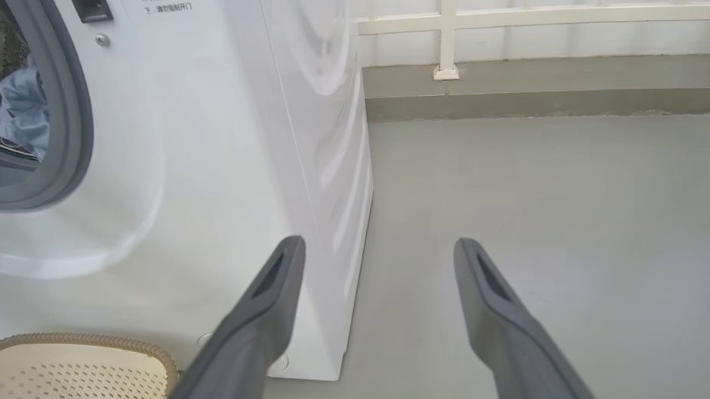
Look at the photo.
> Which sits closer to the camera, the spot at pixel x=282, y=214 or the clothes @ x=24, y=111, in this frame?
The spot at pixel x=282, y=214 is the nearer one.
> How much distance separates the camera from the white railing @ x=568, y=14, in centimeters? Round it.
Maybe 84 cm.
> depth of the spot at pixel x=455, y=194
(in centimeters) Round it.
Somewhere near 73 cm.
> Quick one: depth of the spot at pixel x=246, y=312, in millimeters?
Close to 75 mm.
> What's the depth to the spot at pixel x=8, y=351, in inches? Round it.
Around 17 in.
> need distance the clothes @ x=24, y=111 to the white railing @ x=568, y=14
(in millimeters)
1020 mm or so.
